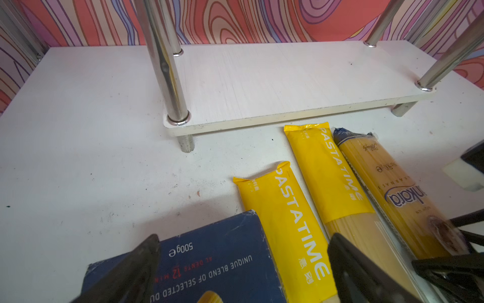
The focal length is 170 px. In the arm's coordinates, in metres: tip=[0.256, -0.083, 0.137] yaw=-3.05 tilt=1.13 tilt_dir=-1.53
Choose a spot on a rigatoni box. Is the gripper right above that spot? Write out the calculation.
Rigatoni box: at (217, 252)
Where the gripper would land: (235, 260)
Gap right in the image ~ -0.015 m
Gap up in the image ~ 0.005 m
Image right, in the arm's axes = (cos(yaw), sin(yaw)) = (cos(-3.05), sin(-3.05)) = (-0.996, -0.091)
Image up, in the arm's axes = (-sin(yaw), cos(yaw)) = (0.091, -0.996)
Move = gap right * image right + gap up * image up = -0.015 * (-0.996, -0.091) + 0.005 * (0.091, -0.996) = (0.015, -0.004) m
Target = tip + move = (0.256, -0.083) + (0.015, -0.004) = (0.271, -0.087) m
Distance to move = sqrt(0.015**2 + (-0.004)**2) = 0.016 m
Lined up (within 0.02 m)? 0.016 < 0.02, so yes
